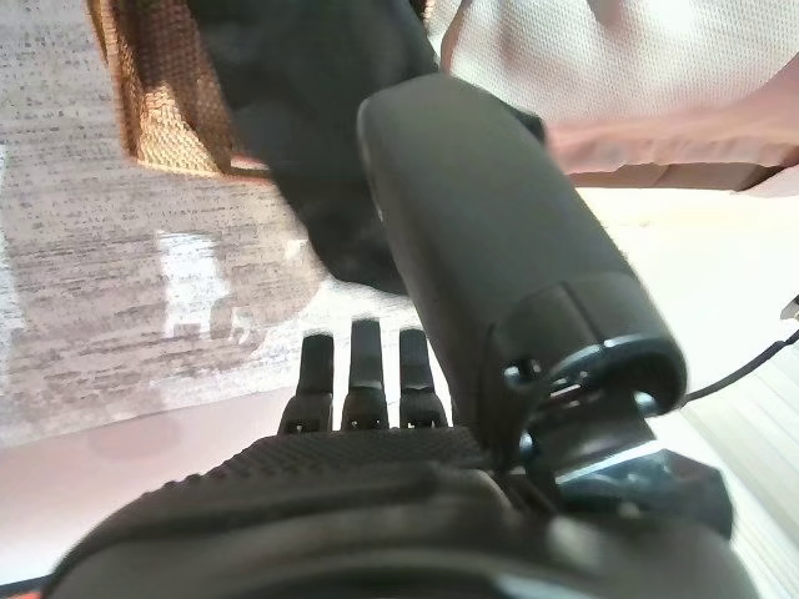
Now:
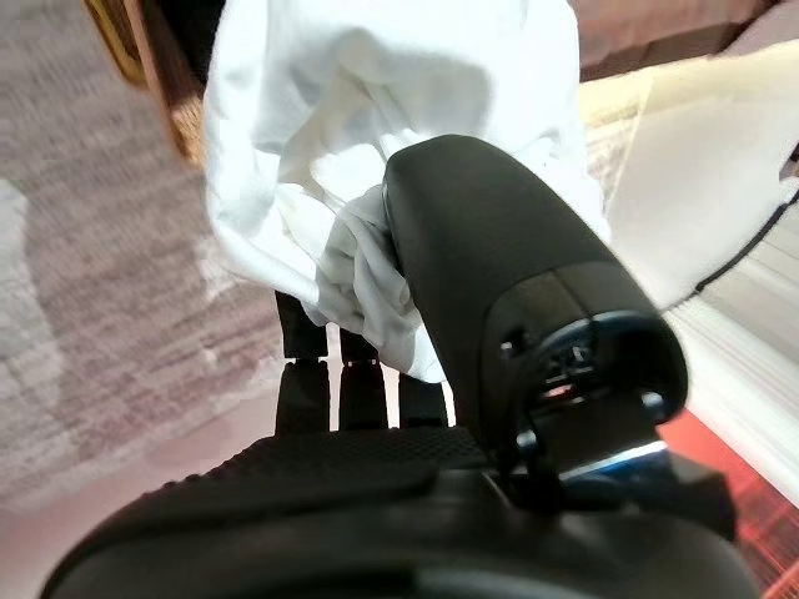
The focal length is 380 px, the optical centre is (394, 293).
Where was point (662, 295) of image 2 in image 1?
hidden
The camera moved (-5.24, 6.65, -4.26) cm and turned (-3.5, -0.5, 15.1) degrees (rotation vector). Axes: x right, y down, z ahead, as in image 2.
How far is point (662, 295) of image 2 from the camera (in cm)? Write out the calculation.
Match in image 1: hidden, so can't triangulate
Depth: about 235.2 cm
